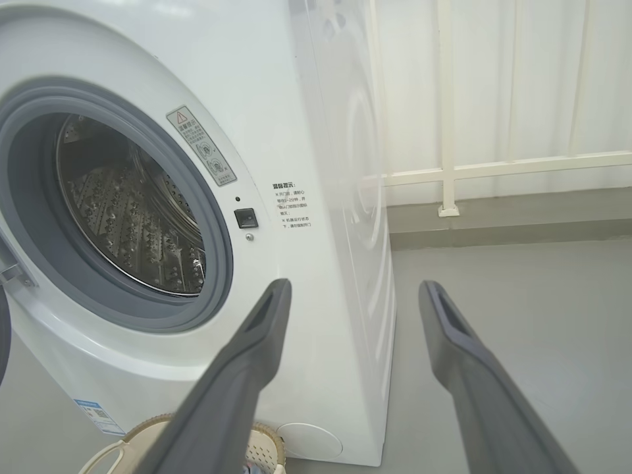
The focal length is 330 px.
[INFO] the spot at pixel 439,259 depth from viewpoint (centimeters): 99.0
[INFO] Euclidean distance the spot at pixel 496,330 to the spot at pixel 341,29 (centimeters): 67.6
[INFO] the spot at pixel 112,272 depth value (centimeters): 52.5
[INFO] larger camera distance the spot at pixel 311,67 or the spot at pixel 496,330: spot at pixel 496,330
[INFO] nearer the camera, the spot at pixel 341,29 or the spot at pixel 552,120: spot at pixel 341,29
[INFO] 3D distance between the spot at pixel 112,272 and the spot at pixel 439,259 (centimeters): 84.4
